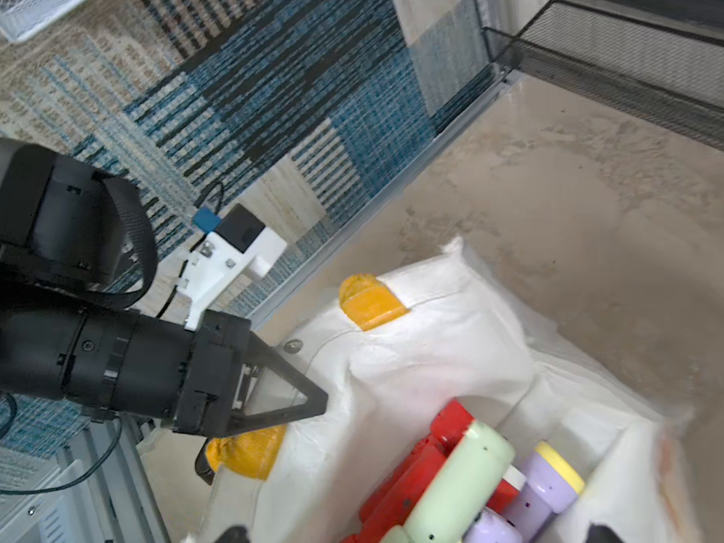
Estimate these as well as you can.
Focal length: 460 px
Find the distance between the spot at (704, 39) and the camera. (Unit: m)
The camera is 0.451m from the spot at (704, 39).
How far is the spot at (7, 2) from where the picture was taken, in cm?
Its depth is about 35.3cm.
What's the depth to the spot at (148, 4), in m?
Close to 0.458m.
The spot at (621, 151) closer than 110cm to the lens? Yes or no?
Yes.
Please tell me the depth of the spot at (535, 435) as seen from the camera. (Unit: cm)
38.3cm or so.
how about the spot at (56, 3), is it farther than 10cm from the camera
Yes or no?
Yes.
